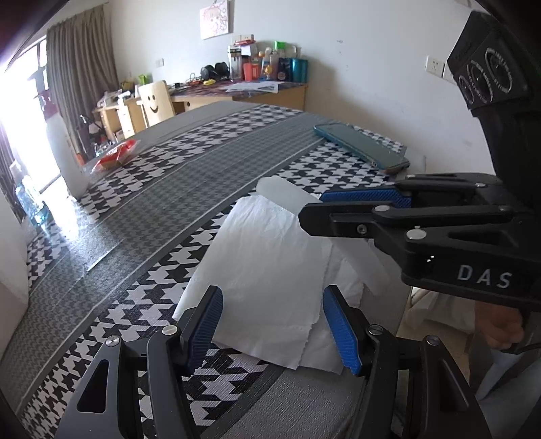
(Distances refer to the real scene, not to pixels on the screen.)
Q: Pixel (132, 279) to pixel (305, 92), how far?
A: 118.9 cm.
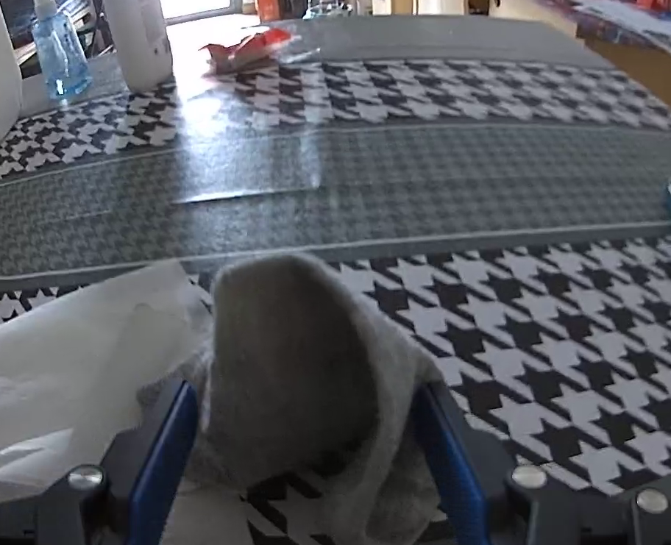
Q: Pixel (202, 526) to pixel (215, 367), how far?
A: 5.5 cm.
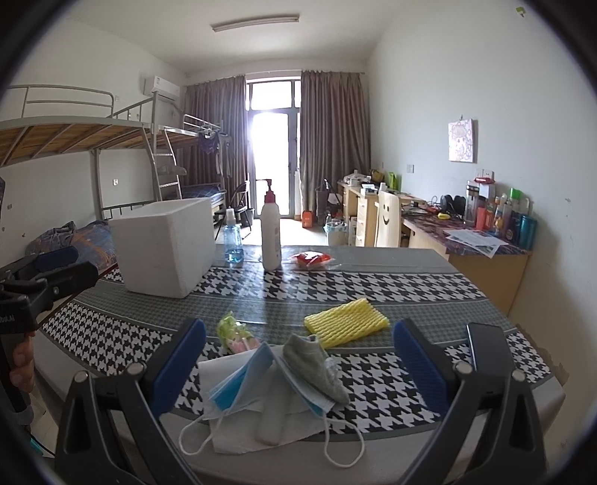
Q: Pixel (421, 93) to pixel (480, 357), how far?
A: 226.1 cm.
